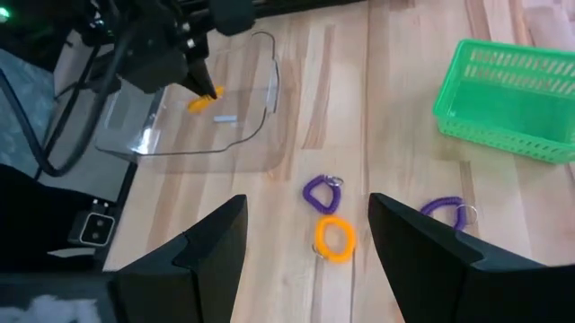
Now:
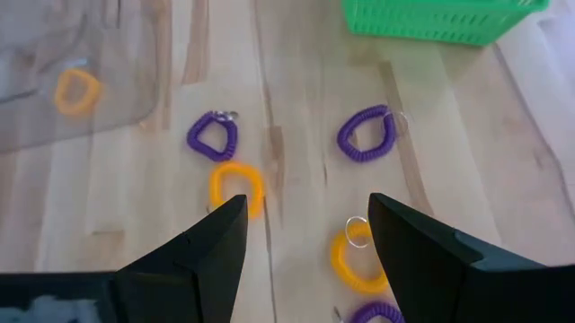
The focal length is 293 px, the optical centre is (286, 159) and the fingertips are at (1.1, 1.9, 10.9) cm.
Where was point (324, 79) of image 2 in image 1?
[414, 165]
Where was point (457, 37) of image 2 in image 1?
[532, 154]
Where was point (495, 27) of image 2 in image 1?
[567, 155]
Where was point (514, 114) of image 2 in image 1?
out of view
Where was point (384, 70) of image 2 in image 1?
[464, 167]
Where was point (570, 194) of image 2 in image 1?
out of view
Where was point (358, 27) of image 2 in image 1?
[447, 131]
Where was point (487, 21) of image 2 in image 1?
[559, 151]
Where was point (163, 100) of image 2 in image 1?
[288, 156]
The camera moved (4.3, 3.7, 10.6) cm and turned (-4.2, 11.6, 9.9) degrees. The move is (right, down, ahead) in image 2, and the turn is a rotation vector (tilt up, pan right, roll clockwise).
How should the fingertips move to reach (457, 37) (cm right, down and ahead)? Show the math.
Same point in image 1: (532, 154)
Lens distortion: small
Without the rotation = (532, 154) rotated by (4.2, -11.6, -9.9) degrees = (441, 102)
Disparity in y = 102 - 37 = 65 px
Pixels from centre = 102 - 159 = -57 px
Depth = (focal length × move down - pixels from centre × move ahead) / disparity = (293 × 3.7 - (-57) × 10.6) / 65 = (1084.1 - (-604.2)) / 65 = 1688.3 / 65 = 26.0 cm
Right of the camera ≈ 15.5 cm
Down from the camera ≈ -11.0 cm
Offset = (right, down, depth) - fingertips = (15.5, -11.0, 26.0) - (1.1, 1.9, 10.9) = (14.4, -12.9, 15.1) cm
Between the fingers? no
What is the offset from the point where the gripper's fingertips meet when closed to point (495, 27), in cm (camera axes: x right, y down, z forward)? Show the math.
Same point in image 1: (567, 155)
Lens distortion: small
Without the rotation = (567, 155) rotated by (4.2, -11.6, -9.9) degrees = (467, 99)
Disparity in y = 99 - 27 = 72 px
Pixels from centre = 99 - 159 = -60 px
Depth = (focal length × move down - pixels from centre × move ahead) / disparity = (293 × 3.7 - (-60) × 10.6) / 72 = (1084.1 - (-636)) / 72 = 1720.1 / 72 = 23.9 cm
Right of the camera ≈ 17.4 cm
Down from the camera ≈ -11.0 cm
Offset = (right, down, depth) - fingertips = (17.4, -11.0, 23.9) - (1.1, 1.9, 10.9) = (16.3, -12.9, 13.0) cm
Between the fingers? no
